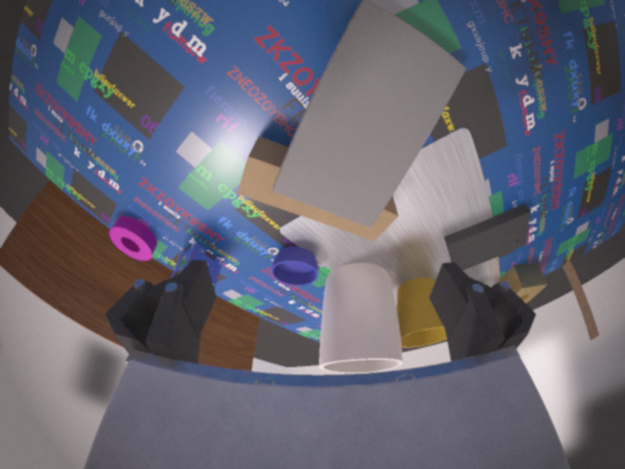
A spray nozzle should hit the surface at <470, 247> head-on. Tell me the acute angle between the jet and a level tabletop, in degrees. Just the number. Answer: 90
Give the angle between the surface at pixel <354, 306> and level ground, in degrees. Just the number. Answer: 88
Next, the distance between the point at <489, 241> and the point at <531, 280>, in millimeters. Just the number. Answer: 148
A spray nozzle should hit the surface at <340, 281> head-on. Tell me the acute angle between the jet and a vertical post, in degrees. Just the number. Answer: 85
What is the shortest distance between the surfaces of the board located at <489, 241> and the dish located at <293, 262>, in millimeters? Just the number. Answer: 145
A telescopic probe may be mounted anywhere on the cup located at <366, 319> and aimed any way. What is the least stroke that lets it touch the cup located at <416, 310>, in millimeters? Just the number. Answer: 6
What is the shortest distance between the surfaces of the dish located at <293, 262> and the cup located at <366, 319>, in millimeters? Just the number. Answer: 20
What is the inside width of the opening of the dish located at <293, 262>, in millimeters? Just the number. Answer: 50
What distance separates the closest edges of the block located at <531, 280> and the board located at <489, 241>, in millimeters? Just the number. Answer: 71
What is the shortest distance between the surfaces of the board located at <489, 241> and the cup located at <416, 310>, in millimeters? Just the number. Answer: 34
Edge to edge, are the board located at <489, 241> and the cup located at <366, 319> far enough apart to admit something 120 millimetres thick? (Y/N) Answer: N
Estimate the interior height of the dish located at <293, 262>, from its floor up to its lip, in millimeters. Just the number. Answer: 16
